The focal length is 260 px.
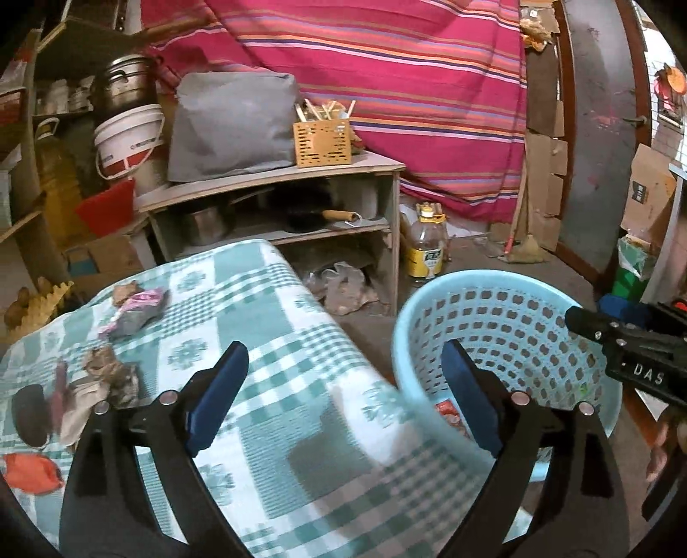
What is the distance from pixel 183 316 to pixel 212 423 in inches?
10.67

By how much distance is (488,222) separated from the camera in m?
1.418

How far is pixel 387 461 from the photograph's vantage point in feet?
0.465

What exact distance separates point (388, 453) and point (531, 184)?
65.04 inches

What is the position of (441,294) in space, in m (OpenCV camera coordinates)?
(0.111, 0.024, 0.286)

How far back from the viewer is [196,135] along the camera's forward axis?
25.39 inches

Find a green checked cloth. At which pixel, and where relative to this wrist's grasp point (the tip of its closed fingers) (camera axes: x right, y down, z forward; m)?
[258, 300], offset (-0.101, -0.002, 0.172)

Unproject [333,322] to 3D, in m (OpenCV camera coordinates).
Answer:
(-0.010, 0.051, 0.273)

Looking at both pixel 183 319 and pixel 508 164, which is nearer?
pixel 183 319

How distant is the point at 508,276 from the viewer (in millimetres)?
285

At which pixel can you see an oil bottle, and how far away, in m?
[425, 244], 1.052 m

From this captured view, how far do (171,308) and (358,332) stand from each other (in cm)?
70.9

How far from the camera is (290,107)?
2.108ft

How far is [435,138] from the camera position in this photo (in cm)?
101.0

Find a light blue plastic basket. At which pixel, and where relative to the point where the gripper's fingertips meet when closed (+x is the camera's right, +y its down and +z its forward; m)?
(494, 279), offset (0.187, -0.027, 0.160)

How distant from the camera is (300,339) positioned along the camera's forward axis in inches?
9.74

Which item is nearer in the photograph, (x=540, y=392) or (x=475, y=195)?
(x=540, y=392)

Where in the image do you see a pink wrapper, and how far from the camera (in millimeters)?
(138,309), 260 millimeters

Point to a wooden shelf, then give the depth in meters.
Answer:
(275, 180), 0.645 meters

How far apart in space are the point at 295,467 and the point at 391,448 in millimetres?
67

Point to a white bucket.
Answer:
(129, 137)

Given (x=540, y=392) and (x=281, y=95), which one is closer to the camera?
(x=540, y=392)

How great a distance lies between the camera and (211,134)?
0.637m
